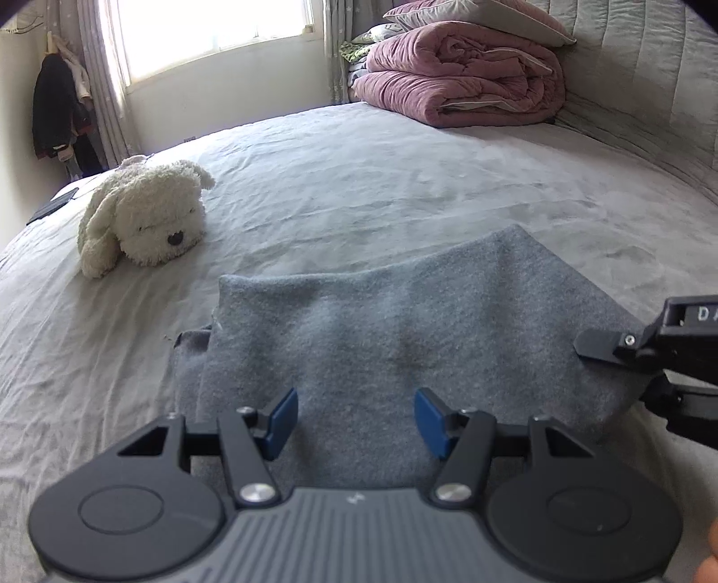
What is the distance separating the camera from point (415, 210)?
1.264 ft

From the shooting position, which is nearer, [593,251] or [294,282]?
[294,282]

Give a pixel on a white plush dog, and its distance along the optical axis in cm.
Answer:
[144,215], 32.7 cm

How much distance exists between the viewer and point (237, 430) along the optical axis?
85 millimetres

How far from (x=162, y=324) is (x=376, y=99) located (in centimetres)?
106.9

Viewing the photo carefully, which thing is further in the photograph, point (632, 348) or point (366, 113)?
point (366, 113)

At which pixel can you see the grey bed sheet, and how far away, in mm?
[404, 180], 463 mm

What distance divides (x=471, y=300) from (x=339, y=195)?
0.295 metres

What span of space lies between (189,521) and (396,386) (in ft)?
0.456

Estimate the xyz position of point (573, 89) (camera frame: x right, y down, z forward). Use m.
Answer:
(0.678, -0.702, 0.690)

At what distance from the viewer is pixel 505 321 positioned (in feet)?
0.631

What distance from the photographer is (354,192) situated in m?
0.442

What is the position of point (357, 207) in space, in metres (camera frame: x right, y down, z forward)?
(0.004, -0.135, 0.403)

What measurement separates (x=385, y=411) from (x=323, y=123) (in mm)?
962

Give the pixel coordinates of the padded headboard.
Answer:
[651, 76]

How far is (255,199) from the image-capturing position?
0.471 metres

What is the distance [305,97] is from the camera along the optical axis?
77.49 inches

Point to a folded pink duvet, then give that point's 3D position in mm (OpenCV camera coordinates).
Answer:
(462, 85), at (283, -602, 694)

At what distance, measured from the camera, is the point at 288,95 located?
1.939 meters

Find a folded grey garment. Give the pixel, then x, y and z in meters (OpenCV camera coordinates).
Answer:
[404,323], at (0.031, 0.005, 0.208)

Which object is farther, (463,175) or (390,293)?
(463,175)

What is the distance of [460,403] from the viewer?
16.1 centimetres
